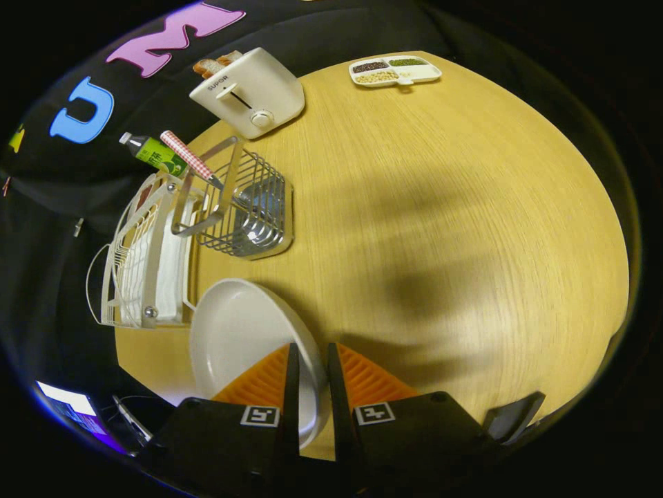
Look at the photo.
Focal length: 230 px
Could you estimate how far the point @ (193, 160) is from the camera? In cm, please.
17.9

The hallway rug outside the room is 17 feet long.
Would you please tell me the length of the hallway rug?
The hallway rug is 17 feet long.

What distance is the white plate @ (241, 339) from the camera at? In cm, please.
19.9

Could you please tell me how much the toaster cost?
I'm sorry, but the photo can't show what the toaster cost.

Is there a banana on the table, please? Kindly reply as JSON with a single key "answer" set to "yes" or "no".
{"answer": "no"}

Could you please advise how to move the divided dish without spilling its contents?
Keep it level and move slowly.

